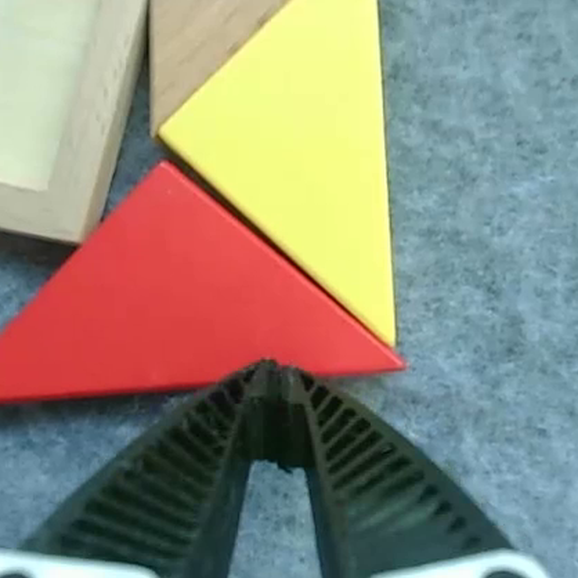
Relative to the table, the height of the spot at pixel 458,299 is 0.0 centimetres.
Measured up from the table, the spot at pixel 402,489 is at 4.5 centimetres.
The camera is 13.7 centimetres above the table.
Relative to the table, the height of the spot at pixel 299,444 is 2.6 centimetres.
